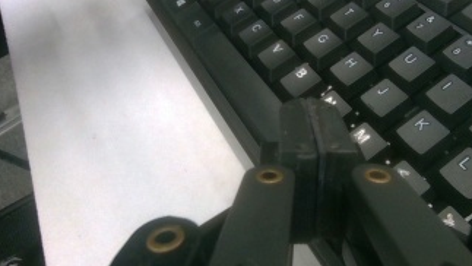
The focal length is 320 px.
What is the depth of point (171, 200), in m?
0.14
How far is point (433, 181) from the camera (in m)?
0.10
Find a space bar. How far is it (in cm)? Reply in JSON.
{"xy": [254, 103], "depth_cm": 13.5}
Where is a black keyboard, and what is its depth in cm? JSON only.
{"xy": [306, 12], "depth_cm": 15.4}
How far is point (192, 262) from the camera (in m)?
0.05
